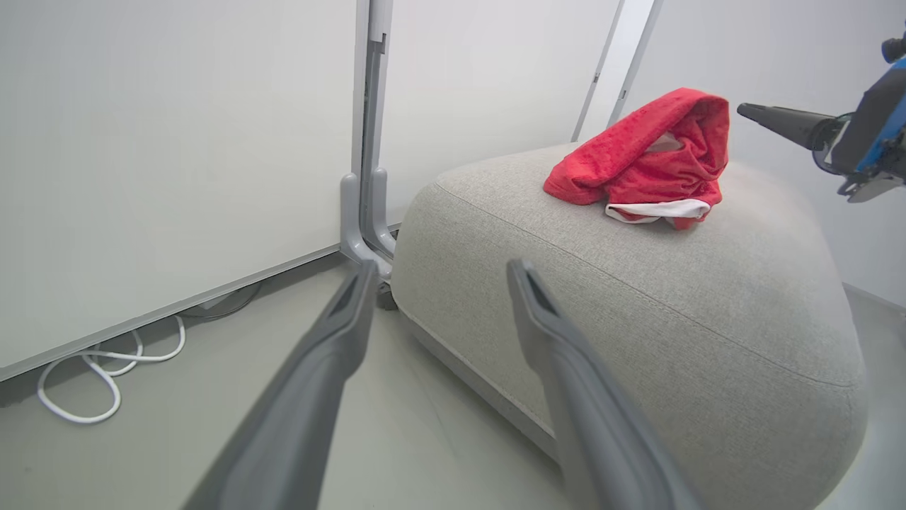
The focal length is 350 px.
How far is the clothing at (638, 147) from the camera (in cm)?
41.3
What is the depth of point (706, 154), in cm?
37.5
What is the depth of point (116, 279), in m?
0.473
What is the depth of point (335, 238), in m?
0.764
